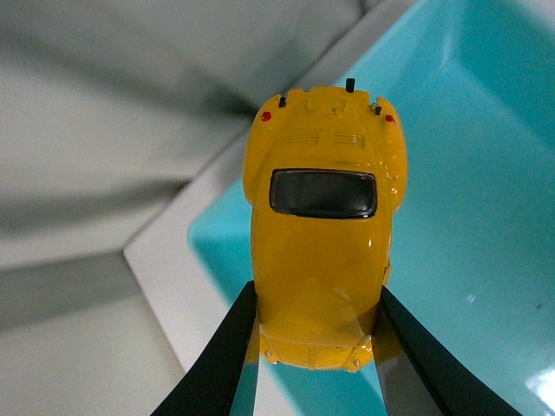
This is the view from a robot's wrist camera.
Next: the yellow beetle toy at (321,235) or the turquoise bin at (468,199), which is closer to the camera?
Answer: the yellow beetle toy
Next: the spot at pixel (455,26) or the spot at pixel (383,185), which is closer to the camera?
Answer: the spot at pixel (383,185)
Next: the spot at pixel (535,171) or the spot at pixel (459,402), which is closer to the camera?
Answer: the spot at pixel (459,402)
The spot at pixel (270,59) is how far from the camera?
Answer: 0.253 meters
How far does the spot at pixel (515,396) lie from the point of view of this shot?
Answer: 0.251 meters
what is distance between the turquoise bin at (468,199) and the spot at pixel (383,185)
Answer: 0.213 meters
